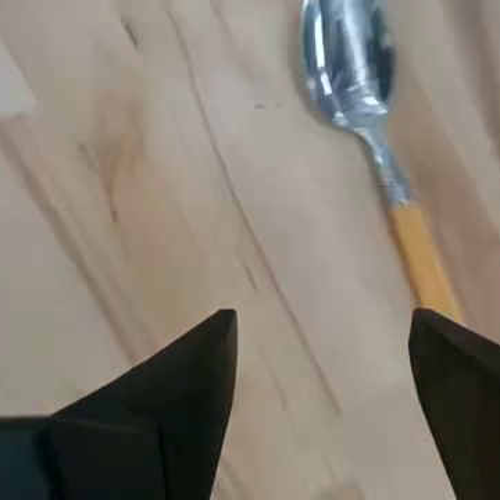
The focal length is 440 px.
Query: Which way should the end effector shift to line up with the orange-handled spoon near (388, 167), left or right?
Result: The orange-handled spoon near (388, 167)? right.
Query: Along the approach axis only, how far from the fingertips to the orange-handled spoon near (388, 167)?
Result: 0.120 m forward.
